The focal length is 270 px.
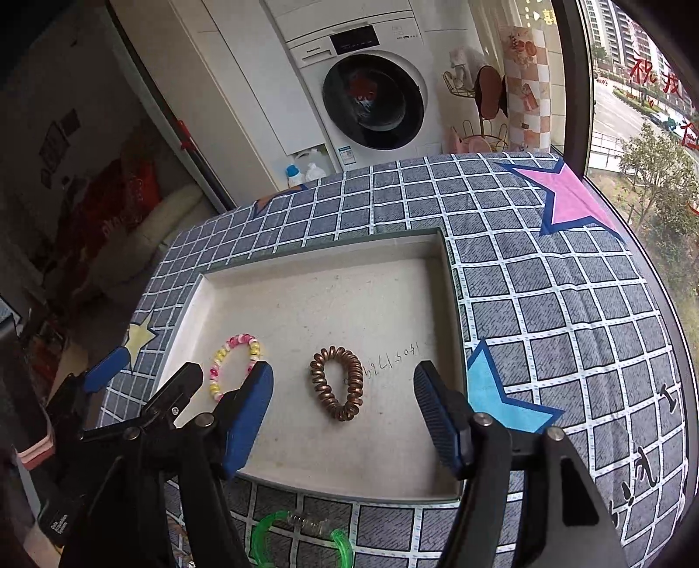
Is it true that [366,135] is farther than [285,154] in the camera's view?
No

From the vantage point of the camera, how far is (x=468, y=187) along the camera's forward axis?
0.953ft

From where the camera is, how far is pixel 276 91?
100.4cm

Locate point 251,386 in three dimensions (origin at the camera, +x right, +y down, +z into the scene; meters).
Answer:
(-0.035, 0.034, 0.097)

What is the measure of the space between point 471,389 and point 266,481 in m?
0.154

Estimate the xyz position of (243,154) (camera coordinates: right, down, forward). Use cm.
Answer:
(-42.6, -61.6, 98.3)

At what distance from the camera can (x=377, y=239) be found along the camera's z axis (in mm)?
241

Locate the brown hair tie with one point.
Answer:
(337, 382)

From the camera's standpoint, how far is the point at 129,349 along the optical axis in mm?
344

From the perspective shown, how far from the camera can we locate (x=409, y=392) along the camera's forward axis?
18.0 cm

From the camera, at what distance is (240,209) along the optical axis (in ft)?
1.489

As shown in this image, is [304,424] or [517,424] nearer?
[517,424]

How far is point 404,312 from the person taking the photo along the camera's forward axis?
0.720 feet

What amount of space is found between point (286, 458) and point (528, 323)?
21.7 centimetres

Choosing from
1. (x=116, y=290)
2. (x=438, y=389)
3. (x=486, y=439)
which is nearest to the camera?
(x=486, y=439)

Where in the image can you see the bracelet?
(235,364)

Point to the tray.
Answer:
[446,280]

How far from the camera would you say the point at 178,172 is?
1.192 m

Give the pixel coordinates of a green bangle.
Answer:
(302, 540)

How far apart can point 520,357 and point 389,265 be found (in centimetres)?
14.6

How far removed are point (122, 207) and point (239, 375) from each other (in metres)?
1.843
